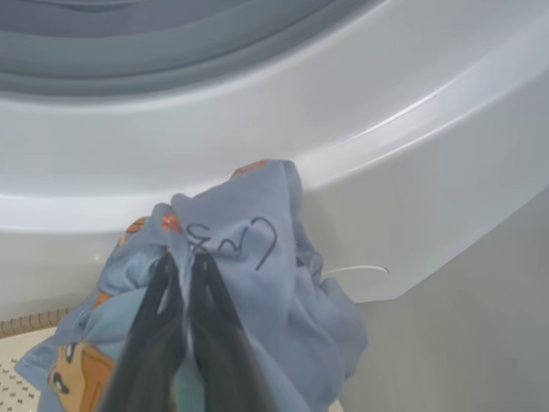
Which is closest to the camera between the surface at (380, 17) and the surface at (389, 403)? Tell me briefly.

It looks like the surface at (380, 17) is nearer.

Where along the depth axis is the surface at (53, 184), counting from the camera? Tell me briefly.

The surface at (53, 184) sits about 182 millimeters away.

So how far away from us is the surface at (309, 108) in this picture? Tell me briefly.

Somewhere near 194 millimeters.

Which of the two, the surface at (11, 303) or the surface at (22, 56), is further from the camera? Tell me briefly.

I'd go with the surface at (11, 303).

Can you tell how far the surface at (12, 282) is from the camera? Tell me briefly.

I'd estimate 222 millimeters.

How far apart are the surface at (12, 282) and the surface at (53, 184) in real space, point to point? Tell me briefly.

About 96 millimeters apart.

